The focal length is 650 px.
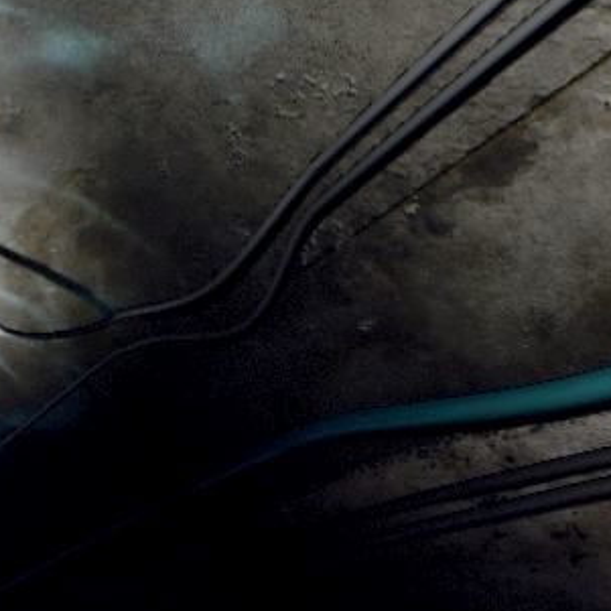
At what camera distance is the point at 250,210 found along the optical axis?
101 inches

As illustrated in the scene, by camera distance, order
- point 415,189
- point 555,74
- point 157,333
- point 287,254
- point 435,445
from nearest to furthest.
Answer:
point 555,74 < point 415,189 < point 287,254 < point 435,445 < point 157,333

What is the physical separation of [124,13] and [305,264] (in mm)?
1045

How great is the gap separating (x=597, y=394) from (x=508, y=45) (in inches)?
40.9

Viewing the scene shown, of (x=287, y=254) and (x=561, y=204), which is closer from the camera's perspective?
(x=561, y=204)

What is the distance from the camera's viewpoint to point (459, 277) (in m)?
2.36

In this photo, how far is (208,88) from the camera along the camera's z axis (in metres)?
2.24

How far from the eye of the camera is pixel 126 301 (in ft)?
9.77

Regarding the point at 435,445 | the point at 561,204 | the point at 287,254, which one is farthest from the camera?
the point at 435,445

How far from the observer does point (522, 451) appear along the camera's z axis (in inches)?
100

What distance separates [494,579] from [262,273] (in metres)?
1.70

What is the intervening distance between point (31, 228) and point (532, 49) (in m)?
1.94

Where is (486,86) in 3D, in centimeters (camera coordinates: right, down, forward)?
(48, -57, 200)

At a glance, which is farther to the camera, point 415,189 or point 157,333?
point 157,333

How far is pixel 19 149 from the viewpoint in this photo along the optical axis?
2437 mm

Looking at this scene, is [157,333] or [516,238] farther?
[157,333]

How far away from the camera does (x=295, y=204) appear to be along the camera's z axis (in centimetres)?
250

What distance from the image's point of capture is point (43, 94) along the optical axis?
7.48ft

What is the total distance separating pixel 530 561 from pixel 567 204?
1.53m

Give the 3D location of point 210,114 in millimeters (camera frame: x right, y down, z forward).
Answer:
(-332, -612, 2317)

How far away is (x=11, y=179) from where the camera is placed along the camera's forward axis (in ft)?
8.34

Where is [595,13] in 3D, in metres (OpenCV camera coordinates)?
(0.68, -0.67, 1.80)

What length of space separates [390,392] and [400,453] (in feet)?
0.99
